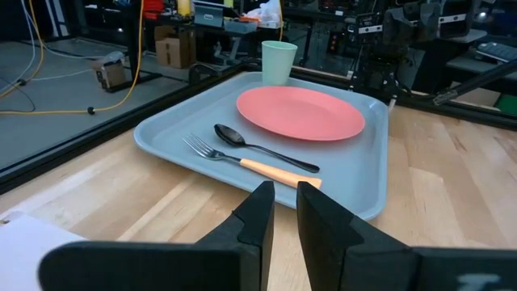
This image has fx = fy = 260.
The forward offset of the fork from the gripper's fingertips along the tool axis is 221 mm.
The plate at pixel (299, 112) lies at roughly 541 mm from the camera.
The sideways correction needed to align the end effector with the spoon is 69 mm left.
To center on the plate, the arm must translate right.
